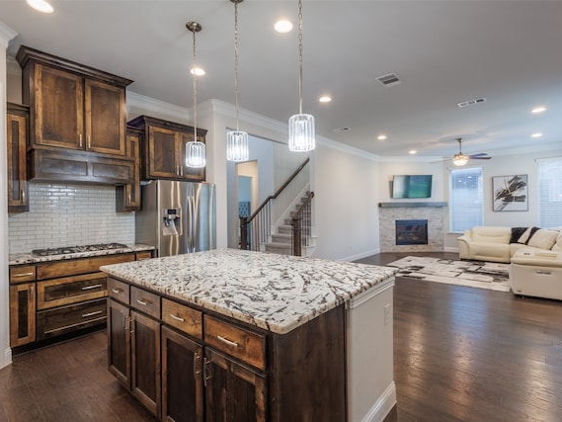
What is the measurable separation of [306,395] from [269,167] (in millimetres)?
6369

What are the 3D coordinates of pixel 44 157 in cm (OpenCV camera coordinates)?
(-230, -52, 281)

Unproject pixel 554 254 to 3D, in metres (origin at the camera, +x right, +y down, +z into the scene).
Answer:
(4.12, 0.66, 4.57)

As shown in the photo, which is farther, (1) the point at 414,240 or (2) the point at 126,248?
(1) the point at 414,240

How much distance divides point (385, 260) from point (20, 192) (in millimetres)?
7213

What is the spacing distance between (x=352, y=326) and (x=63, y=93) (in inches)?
136

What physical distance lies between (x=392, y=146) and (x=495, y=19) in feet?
17.1

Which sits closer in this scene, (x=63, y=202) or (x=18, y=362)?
(x=18, y=362)

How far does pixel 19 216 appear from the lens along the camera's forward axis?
306 centimetres

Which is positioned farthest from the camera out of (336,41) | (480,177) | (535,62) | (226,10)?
(480,177)

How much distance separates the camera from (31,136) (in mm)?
2771

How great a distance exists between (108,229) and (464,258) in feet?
25.6

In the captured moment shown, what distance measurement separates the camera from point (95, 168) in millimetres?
3182

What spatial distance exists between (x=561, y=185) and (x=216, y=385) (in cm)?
940

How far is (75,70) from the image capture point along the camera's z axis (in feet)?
9.92

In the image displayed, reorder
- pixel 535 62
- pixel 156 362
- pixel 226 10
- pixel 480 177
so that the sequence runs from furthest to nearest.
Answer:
pixel 480 177
pixel 535 62
pixel 226 10
pixel 156 362

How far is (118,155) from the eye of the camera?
11.1 feet

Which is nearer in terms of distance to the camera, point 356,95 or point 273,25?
point 273,25

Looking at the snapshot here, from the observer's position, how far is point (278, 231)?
7.02 meters

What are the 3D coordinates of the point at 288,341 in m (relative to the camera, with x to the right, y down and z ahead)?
(0.03, 0.53, 1.21)

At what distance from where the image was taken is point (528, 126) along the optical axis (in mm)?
5830

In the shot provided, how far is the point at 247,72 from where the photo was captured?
3.34 metres

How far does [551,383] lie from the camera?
7.56ft
